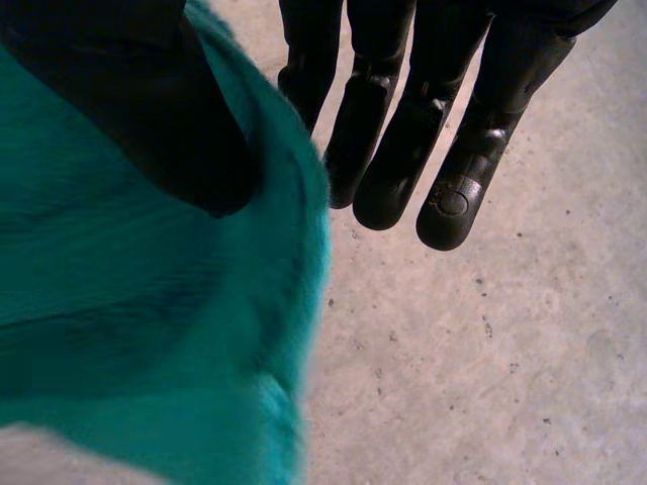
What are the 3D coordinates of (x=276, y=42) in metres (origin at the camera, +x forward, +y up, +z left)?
(0.652, 0.323, 0.072)

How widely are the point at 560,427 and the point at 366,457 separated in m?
0.34

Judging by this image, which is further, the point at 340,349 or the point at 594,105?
the point at 594,105

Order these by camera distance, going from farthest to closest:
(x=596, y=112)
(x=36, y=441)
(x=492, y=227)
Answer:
(x=596, y=112)
(x=492, y=227)
(x=36, y=441)

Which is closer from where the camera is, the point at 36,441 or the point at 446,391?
the point at 36,441

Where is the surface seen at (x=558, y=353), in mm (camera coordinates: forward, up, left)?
(679, -196, -410)

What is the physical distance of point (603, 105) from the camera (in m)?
0.85

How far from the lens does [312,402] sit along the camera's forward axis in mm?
545

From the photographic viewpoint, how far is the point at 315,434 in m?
0.54

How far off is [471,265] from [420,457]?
0.31 meters

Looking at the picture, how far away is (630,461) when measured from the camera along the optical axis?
673 millimetres

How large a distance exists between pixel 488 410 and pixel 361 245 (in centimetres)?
32.7

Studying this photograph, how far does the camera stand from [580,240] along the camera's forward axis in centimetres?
75.0

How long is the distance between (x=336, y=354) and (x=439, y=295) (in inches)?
7.72

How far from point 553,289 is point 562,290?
0.84 inches

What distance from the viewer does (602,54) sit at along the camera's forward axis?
2.904 feet

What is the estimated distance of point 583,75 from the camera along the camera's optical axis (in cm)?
85.4

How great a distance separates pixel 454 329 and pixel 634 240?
46.8cm

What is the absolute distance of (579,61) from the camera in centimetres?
86.0

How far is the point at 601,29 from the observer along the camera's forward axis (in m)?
0.90

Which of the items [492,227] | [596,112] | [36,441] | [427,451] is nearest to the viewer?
[36,441]

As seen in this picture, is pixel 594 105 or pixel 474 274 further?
pixel 594 105

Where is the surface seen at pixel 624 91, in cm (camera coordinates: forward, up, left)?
(87.9, 33.0, -67.8)
